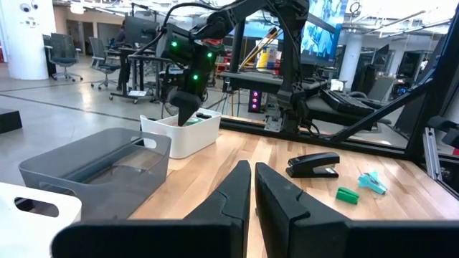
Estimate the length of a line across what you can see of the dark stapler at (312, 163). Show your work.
Real span ≈ 5.4 cm
Opposite edges: (312, 154), (312, 177)
Span in the image = 177 - 154 = 23 px
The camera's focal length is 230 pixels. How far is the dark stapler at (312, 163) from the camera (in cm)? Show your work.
Depth = focal length · real span / span in the image = 230 · 5.4 / 23 = 54.0 cm
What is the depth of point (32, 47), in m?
4.260
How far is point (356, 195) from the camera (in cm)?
44.5
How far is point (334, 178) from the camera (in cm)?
54.9
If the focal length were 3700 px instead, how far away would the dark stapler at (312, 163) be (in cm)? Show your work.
Depth = focal length · real span / span in the image = 3700 · 5.4 / 23 = 868.7 cm
